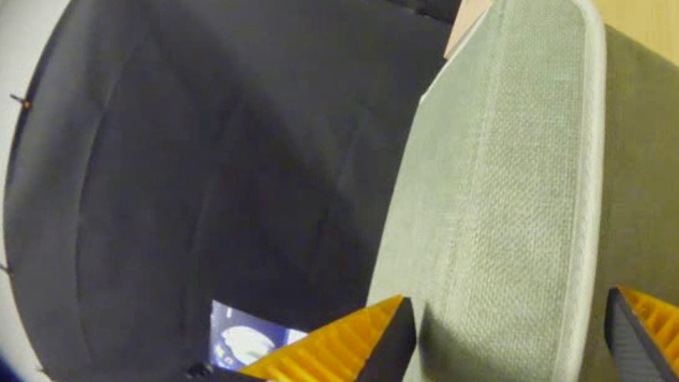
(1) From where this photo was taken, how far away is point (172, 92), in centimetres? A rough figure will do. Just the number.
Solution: 102
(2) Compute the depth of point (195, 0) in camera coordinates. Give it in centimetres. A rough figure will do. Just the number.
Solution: 100
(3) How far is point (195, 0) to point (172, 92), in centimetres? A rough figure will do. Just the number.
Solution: 31
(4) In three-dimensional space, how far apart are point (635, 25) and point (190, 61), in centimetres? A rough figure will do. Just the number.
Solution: 105
